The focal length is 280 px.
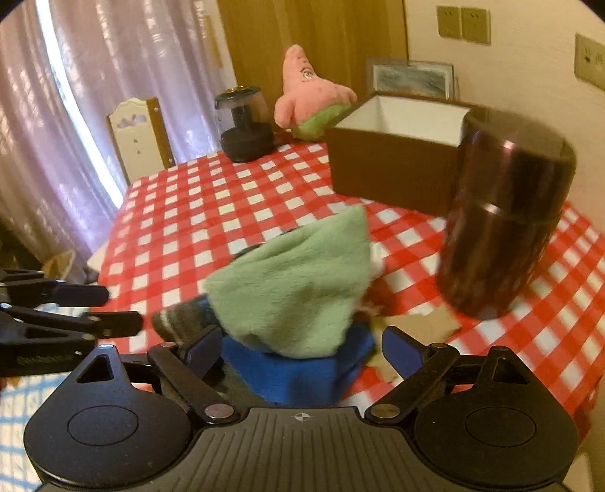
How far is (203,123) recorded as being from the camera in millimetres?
1329

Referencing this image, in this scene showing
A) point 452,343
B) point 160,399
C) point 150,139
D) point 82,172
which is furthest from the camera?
point 82,172

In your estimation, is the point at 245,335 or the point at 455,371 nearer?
the point at 455,371

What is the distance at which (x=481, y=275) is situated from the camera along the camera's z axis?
0.734 ft

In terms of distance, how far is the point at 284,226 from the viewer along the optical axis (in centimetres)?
42.4

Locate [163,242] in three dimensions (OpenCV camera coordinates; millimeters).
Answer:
(-234, -34, 443)

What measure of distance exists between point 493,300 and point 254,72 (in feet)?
2.209

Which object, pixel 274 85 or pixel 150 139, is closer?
pixel 274 85

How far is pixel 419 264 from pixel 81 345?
342 millimetres

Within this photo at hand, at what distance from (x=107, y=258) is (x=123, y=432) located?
20.05 inches

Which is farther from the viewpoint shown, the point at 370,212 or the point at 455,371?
the point at 370,212

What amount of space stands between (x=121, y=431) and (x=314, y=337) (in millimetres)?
179

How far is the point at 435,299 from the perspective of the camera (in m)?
0.290

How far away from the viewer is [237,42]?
503 mm

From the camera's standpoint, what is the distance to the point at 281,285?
0.648 feet

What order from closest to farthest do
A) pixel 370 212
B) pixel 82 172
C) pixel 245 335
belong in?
pixel 245 335 → pixel 370 212 → pixel 82 172

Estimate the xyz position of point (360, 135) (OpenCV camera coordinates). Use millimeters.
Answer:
(81, -171, 352)

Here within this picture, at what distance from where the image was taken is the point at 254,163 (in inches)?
23.20

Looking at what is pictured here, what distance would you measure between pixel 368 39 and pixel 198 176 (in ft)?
1.909

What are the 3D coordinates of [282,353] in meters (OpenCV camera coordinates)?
(-0.015, 0.072, 0.216)

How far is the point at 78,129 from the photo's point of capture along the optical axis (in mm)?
1031

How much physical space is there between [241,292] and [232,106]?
0.485 m

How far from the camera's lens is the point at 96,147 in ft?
3.818
